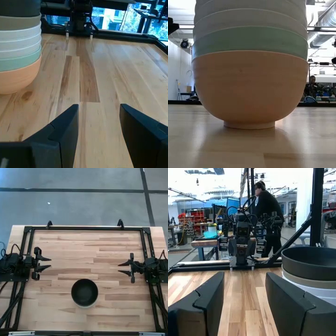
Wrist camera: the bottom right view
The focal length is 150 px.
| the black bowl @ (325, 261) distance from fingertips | 12.1 inches. |
